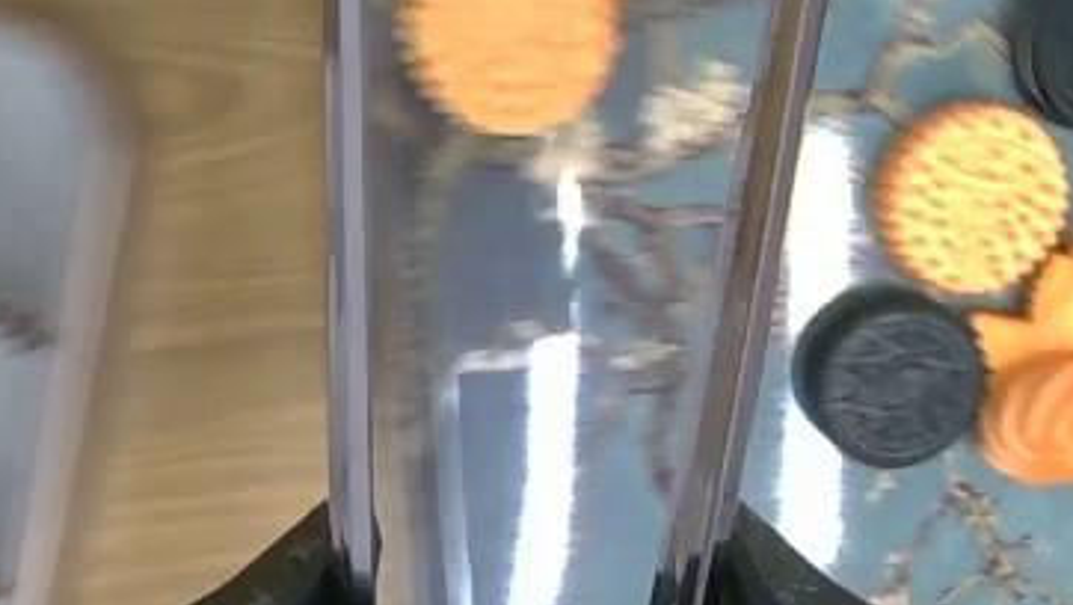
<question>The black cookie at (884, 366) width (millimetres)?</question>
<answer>Approximately 48 millimetres.</answer>
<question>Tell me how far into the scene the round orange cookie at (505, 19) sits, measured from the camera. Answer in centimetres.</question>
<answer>About 26.0 centimetres.</answer>
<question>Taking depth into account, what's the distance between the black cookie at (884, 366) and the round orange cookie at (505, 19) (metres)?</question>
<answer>0.128 metres</answer>
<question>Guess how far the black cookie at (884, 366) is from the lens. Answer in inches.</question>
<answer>11.6 inches or so.</answer>
